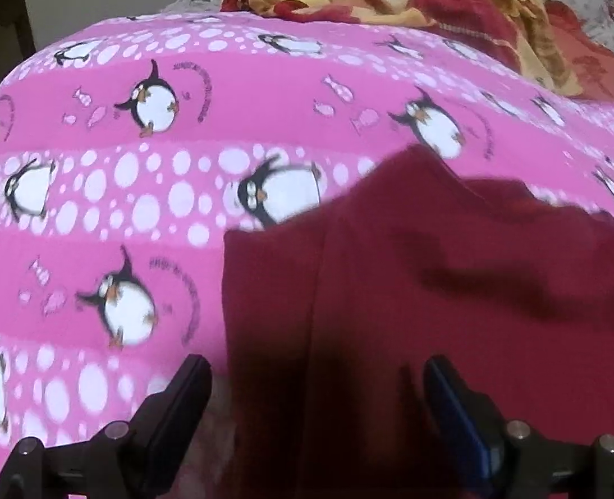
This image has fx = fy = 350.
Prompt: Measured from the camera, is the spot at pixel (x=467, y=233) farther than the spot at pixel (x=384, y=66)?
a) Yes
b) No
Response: b

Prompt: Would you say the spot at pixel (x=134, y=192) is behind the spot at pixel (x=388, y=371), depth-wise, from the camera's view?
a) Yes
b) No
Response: a

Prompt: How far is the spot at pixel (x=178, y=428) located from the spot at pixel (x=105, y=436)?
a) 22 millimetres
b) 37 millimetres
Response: a

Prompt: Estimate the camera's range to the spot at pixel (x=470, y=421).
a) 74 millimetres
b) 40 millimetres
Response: a

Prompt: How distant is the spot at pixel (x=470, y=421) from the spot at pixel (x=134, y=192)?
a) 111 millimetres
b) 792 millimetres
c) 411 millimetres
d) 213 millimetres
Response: d

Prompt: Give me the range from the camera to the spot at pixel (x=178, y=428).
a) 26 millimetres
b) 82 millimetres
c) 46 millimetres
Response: b

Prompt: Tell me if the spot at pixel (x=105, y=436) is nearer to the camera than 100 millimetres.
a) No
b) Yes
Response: b

